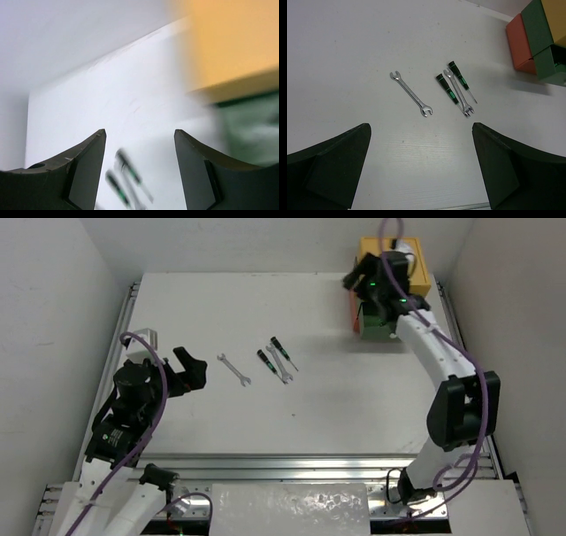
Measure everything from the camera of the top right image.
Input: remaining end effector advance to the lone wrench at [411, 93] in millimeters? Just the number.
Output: 215
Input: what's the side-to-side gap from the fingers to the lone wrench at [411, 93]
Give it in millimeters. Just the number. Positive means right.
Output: -34
